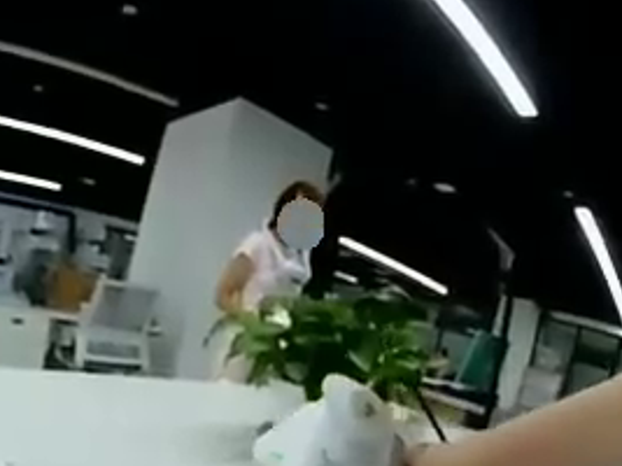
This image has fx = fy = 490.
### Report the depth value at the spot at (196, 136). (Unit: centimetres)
341.0

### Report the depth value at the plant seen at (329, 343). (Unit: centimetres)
77.3

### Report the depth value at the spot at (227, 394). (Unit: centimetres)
122.8

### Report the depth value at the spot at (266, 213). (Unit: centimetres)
326.4

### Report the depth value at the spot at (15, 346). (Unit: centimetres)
221.4

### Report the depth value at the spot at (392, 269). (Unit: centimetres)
442.8

